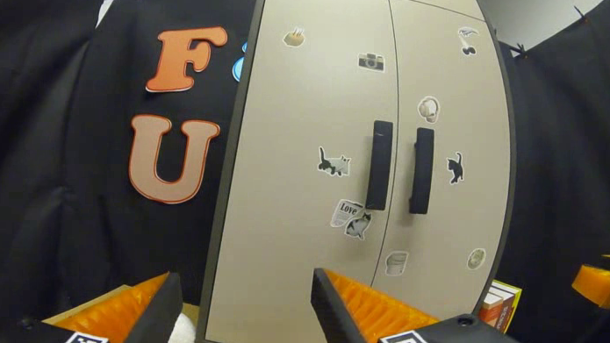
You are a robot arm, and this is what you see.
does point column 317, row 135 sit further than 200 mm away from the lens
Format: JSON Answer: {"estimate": true}
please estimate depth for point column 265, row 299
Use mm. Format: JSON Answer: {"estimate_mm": 406}
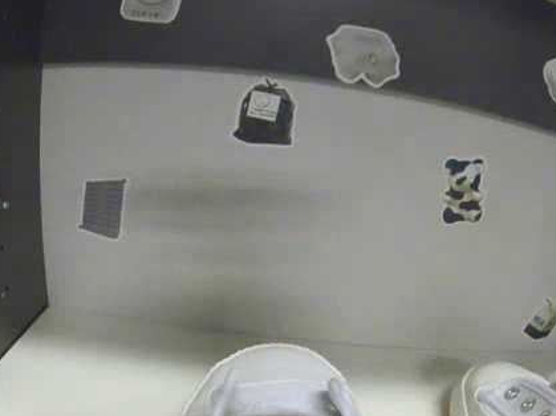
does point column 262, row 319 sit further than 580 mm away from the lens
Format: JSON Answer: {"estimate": false}
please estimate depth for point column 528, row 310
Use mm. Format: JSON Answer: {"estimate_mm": 311}
